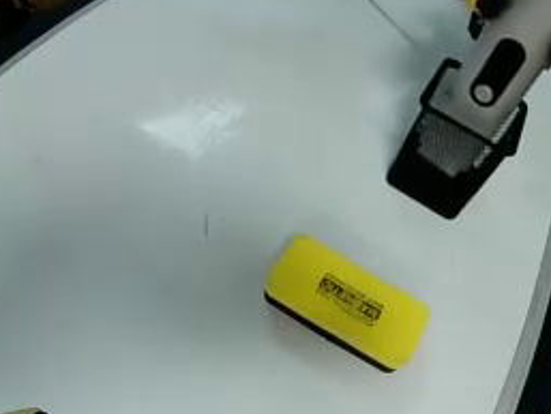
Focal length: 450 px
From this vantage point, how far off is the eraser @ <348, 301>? 0.295 metres
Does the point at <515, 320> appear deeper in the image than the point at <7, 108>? No
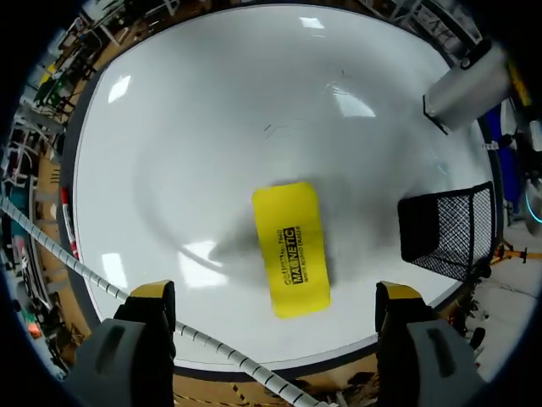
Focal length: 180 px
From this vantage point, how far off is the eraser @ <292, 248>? 0.135 metres
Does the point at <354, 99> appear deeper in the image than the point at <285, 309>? Yes
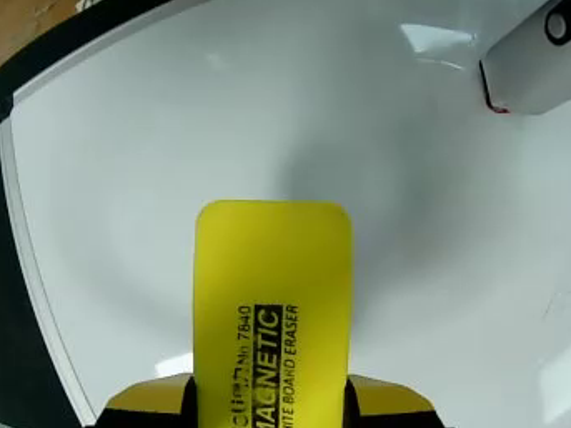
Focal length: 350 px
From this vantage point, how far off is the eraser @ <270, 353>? 0.090 metres
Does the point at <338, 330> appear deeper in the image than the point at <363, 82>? No
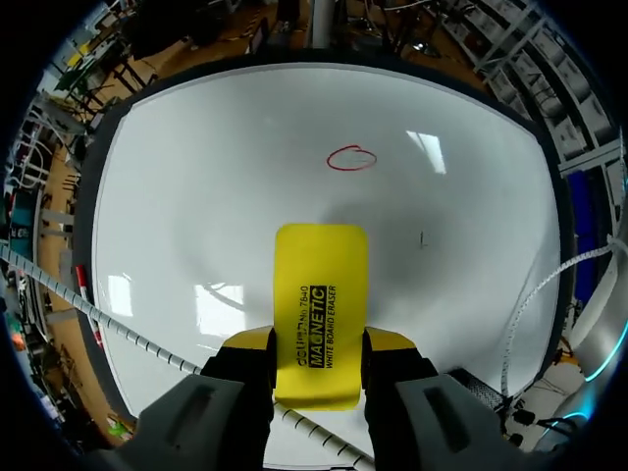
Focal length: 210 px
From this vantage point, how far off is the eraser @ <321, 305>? 0.091 metres
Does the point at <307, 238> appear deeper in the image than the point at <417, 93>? No
